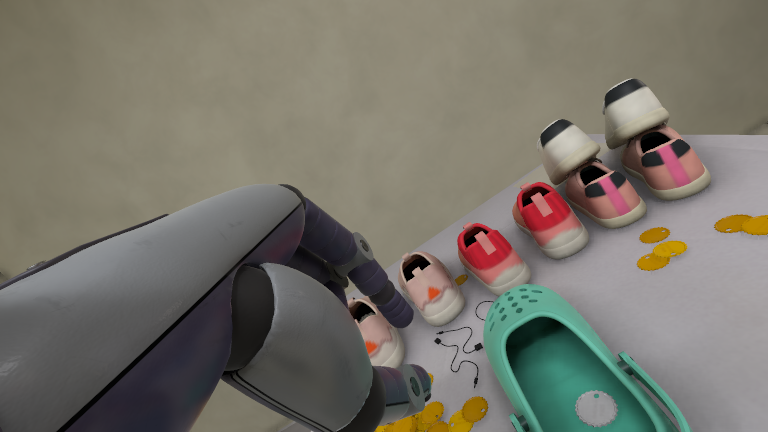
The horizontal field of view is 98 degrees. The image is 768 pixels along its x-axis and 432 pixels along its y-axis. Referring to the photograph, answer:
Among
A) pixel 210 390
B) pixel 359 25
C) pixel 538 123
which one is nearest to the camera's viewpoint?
pixel 210 390

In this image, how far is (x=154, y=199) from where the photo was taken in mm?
1543

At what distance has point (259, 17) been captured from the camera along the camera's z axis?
135.9 cm

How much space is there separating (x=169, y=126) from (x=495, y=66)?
1424 mm

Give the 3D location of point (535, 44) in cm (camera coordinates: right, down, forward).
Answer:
(62.3, -70.5, 137.7)

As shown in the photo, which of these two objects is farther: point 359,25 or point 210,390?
point 359,25

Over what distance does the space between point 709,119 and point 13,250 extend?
323.8 cm

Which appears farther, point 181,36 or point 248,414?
point 248,414

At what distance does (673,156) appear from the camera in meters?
0.397

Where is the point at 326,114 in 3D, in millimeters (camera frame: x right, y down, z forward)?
(-249, -439, 1448)

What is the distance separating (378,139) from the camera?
147.2cm

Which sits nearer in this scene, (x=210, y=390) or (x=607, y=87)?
(x=210, y=390)

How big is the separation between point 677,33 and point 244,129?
72.63 inches

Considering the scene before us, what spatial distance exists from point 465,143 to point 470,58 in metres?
0.345

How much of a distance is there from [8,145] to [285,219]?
85.21 inches

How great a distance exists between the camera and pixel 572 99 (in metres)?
1.427

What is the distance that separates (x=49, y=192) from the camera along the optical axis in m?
1.538

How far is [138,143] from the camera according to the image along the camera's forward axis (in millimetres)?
1483

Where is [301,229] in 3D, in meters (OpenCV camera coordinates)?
(-0.029, 0.005, 0.118)

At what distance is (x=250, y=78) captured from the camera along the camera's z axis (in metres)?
1.415

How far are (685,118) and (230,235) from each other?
76.92 inches

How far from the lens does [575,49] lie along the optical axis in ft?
4.529

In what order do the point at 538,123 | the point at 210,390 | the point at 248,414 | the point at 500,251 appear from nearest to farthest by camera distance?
the point at 210,390
the point at 500,251
the point at 538,123
the point at 248,414
